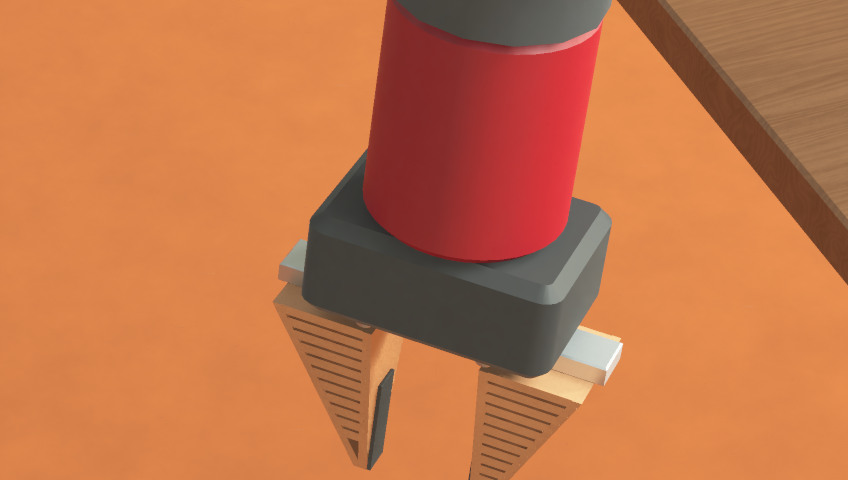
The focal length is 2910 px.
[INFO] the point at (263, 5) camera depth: 2.51 m.
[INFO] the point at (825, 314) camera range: 2.22 m.
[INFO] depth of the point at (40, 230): 2.27 m.
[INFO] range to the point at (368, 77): 2.43 m.
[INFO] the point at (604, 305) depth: 2.22 m.
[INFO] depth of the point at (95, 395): 2.13 m.
